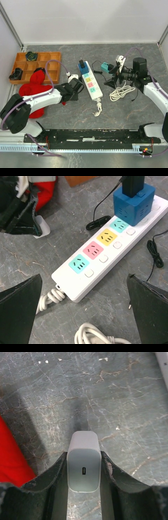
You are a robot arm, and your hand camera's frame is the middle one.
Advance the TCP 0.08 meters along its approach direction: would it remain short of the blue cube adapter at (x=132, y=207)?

Yes

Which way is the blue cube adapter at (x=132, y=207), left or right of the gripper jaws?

Pretty sure it's right.

